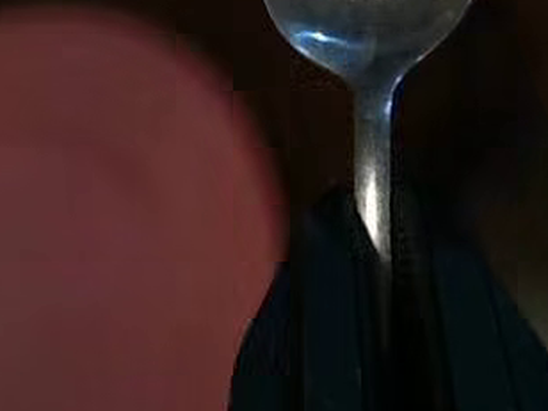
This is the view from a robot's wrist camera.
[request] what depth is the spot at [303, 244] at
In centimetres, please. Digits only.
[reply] 9
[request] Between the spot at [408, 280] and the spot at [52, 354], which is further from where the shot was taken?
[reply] spot at [52, 354]
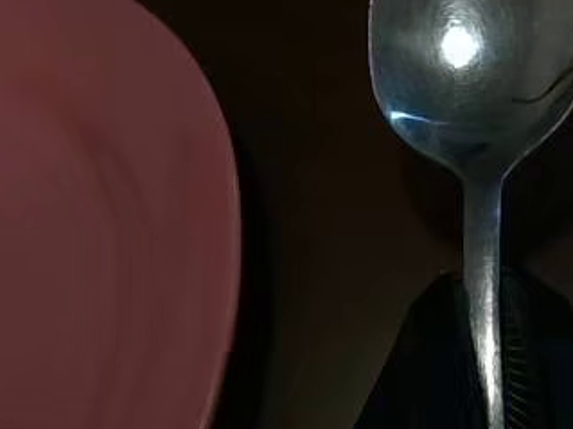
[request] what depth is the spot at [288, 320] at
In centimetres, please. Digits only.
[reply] 14
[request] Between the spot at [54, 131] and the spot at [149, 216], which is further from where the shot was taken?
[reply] spot at [54, 131]
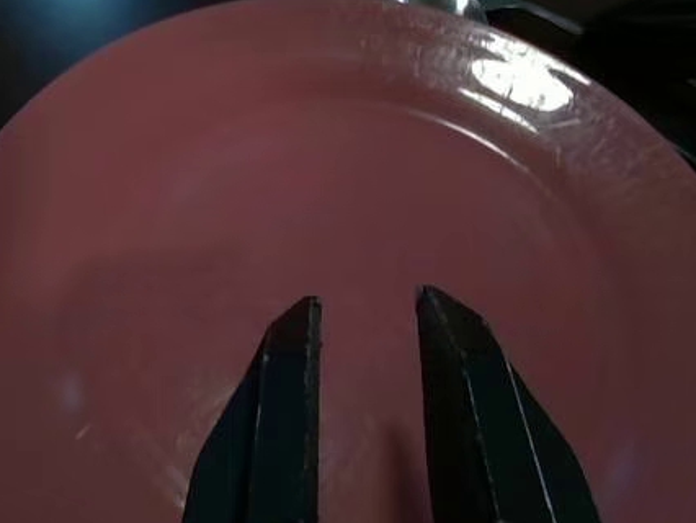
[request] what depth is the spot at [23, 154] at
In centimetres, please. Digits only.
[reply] 17
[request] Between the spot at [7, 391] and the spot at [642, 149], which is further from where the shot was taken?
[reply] spot at [642, 149]
